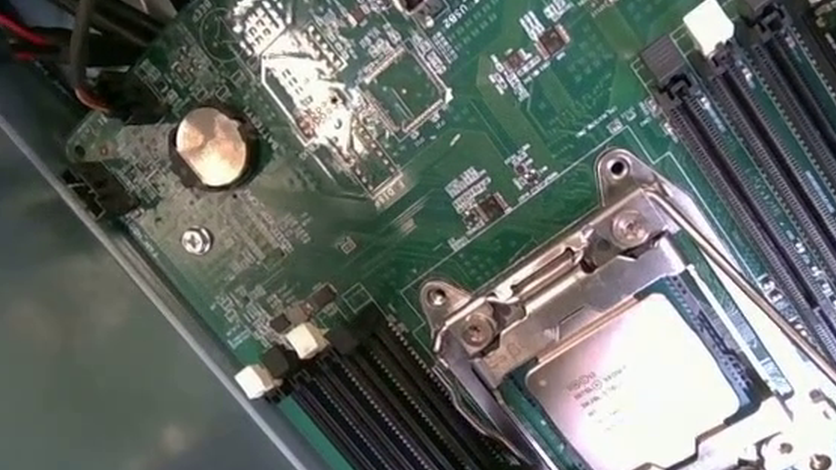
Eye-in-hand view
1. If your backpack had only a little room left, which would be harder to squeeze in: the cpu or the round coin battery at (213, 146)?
The cpu.
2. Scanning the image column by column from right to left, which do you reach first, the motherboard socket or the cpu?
The cpu.
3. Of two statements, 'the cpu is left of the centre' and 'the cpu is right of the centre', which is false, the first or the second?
The first.
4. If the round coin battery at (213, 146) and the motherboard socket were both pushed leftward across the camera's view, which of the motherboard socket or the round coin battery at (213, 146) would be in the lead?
The round coin battery.
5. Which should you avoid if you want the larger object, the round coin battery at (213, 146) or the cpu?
The round coin battery.
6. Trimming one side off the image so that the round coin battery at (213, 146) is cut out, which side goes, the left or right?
Left.
